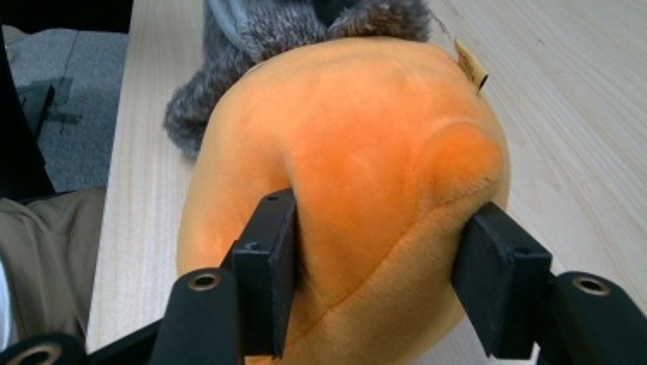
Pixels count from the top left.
Check if the point at (x=38, y=67) is closer to camera than the point at (x=452, y=144). Return JSON.

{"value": false}

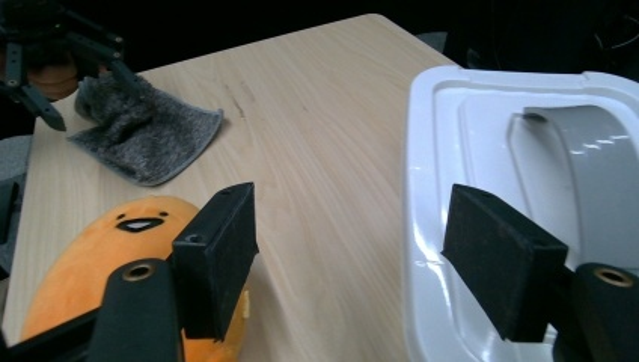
Check if the point at (x=511, y=252) is closer to camera than the point at (x=228, y=121). Return JSON.

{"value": true}

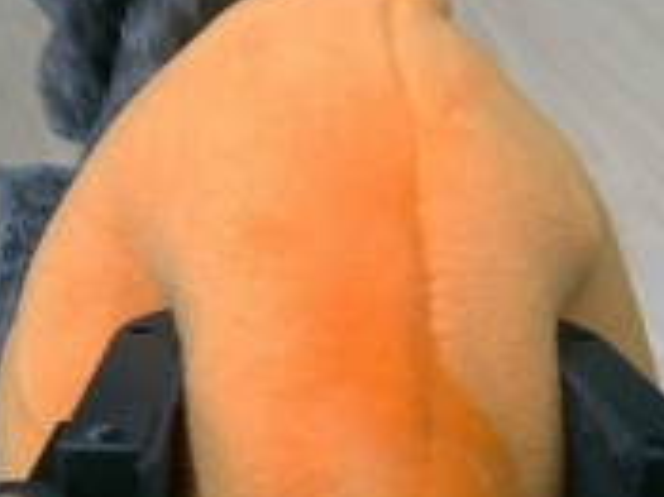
Check if the point at (x=146, y=202) is closer to camera than the point at (x=104, y=441). Return JSON.

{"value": false}

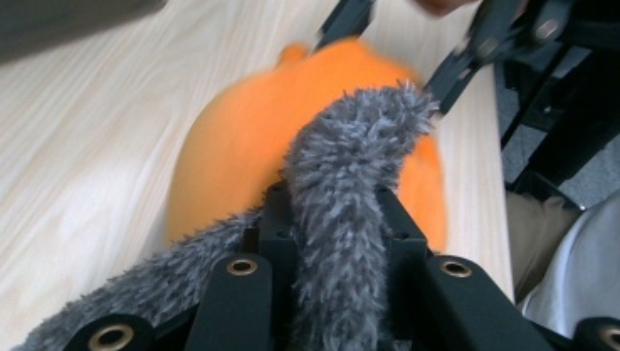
Check if the point at (x=143, y=204) is closer to camera than the point at (x=434, y=277). Return JSON.

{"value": false}

